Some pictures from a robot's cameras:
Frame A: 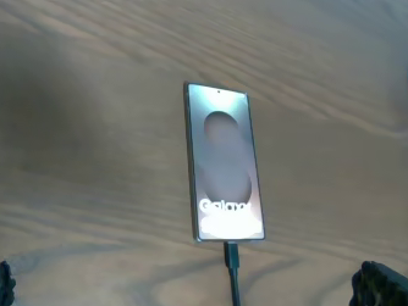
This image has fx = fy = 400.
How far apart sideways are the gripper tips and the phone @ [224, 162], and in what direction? 4.2cm right
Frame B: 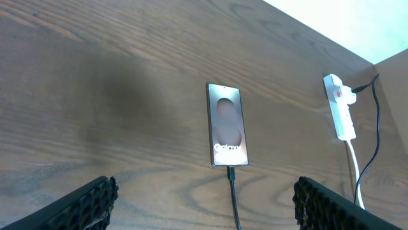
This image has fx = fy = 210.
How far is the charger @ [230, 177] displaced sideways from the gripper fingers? 4.5cm right
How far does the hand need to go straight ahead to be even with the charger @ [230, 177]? about 21.2cm
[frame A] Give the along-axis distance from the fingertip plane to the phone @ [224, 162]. about 28.1cm
